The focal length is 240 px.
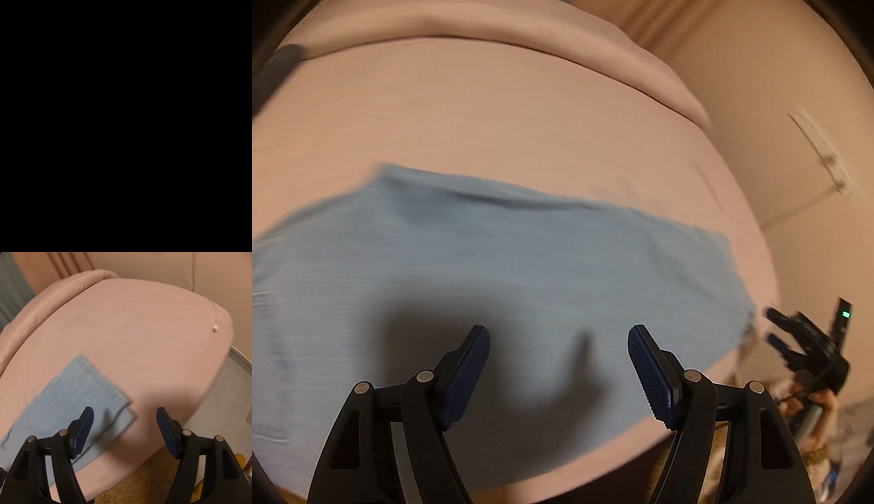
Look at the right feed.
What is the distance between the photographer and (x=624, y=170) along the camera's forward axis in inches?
11.11

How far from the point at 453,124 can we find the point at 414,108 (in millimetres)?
58

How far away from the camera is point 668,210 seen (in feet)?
0.94

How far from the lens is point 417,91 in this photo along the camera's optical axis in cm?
19.1

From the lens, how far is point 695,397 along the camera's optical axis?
59 mm

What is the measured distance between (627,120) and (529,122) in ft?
0.69

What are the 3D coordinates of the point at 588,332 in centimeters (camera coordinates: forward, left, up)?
(16.5, -1.8, -5.1)

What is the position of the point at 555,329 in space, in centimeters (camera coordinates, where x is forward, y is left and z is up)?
(15.5, 0.5, -4.6)

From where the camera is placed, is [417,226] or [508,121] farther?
[508,121]

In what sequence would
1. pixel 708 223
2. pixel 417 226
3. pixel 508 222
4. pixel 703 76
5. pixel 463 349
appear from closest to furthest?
1. pixel 463 349
2. pixel 417 226
3. pixel 508 222
4. pixel 708 223
5. pixel 703 76

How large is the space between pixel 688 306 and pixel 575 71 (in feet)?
1.56

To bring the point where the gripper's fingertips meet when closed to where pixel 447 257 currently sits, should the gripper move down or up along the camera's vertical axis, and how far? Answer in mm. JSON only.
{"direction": "up", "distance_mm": 37}

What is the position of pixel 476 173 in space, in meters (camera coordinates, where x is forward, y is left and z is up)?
(0.185, 0.073, 0.073)

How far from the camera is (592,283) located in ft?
0.60

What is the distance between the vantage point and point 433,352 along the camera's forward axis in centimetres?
11.6

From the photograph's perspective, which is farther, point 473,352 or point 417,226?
point 417,226

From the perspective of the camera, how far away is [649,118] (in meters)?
0.42

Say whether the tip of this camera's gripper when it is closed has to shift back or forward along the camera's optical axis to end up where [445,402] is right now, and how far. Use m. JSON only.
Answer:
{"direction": "back", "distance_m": 0.070}

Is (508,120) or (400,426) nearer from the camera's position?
(400,426)

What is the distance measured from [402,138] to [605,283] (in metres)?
0.22

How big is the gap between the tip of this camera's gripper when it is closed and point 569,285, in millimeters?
46

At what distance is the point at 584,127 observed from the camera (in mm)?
287

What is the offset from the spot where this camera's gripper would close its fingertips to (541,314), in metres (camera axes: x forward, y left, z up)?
(0.025, 0.014, -0.001)

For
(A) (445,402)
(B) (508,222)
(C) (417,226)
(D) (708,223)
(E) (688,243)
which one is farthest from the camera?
(D) (708,223)

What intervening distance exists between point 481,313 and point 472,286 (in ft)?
0.06

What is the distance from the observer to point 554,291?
6.53 inches

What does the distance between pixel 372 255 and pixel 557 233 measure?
136 mm
